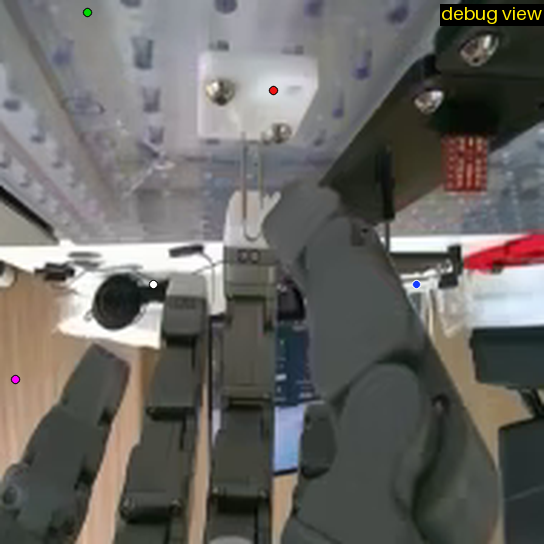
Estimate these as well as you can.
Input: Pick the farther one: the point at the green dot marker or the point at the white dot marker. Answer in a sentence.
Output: That's the point at the white dot marker.
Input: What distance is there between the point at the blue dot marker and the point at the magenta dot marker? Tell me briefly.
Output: Straight line: 222.7 cm.
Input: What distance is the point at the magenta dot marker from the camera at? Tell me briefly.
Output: 223.0 cm, roughly.
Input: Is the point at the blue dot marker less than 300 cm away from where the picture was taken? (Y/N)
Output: Y.
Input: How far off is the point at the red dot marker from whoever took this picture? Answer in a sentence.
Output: The point at the red dot marker sits about 13.0 cm away.
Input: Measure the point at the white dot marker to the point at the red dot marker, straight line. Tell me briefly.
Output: approx 87.8 cm
